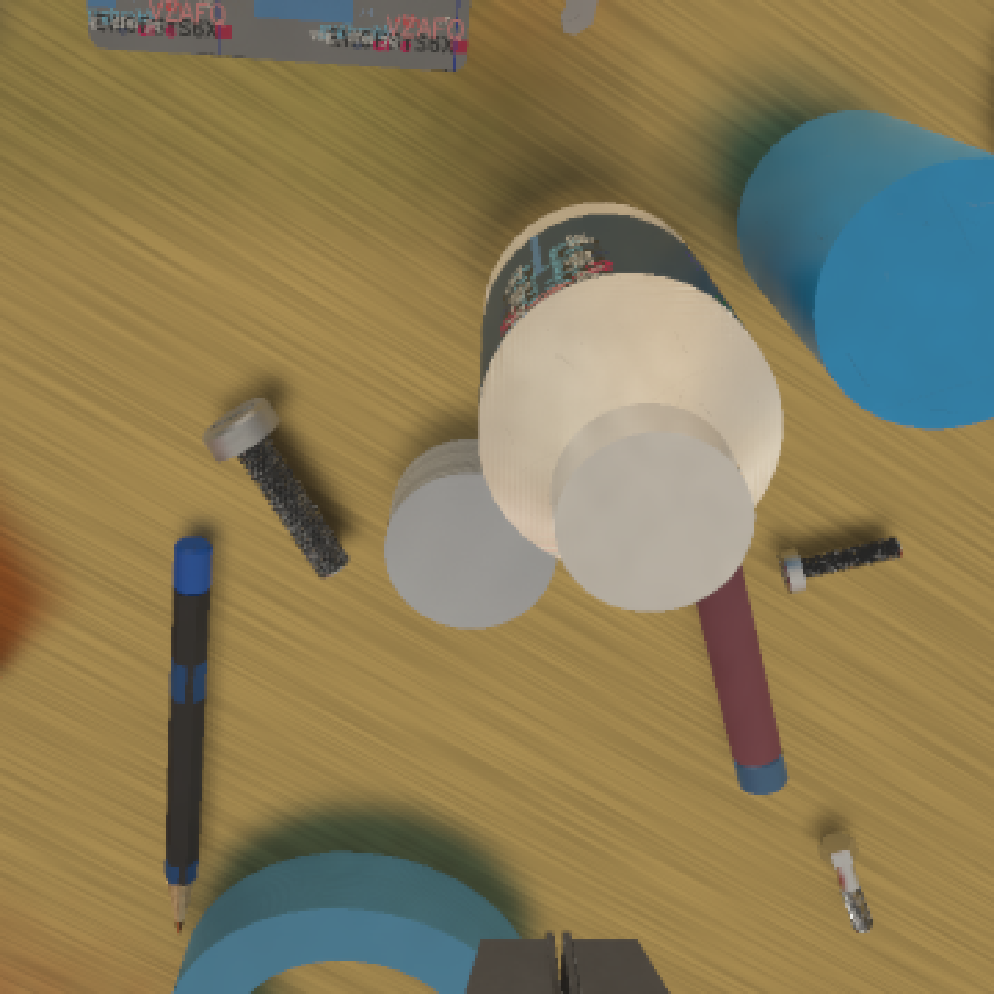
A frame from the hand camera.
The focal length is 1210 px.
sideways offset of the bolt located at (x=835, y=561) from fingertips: 9.1 centimetres right
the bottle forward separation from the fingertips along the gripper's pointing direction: 9.7 centimetres
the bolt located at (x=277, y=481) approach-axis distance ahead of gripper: 19.8 centimetres
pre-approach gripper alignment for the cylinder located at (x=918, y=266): 7.3 centimetres right; 4.0 centimetres up
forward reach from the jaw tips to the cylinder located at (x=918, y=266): 12.8 centimetres
